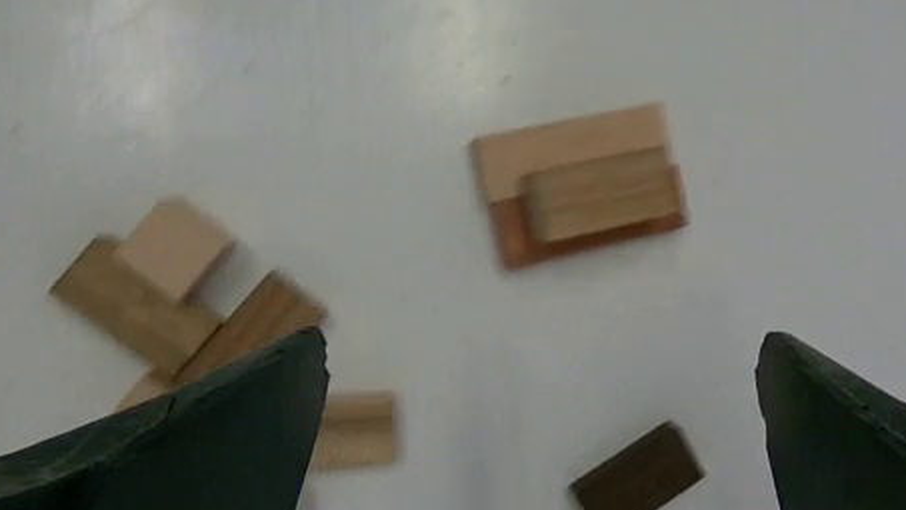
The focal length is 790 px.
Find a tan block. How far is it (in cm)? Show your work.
Location: (177, 245)
Endpoints: (143, 220), (209, 275)
Span in pixels = sqrt((209 - 143)^2 + (275 - 220)^2) = 86 px
Real span: about 3.3 cm
Distance = focal length * real span / span in pixels = 790 * 3.3 / 86 = 30.3 cm
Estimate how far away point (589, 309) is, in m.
0.384
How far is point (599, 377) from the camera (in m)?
0.387
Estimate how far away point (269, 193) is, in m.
0.346
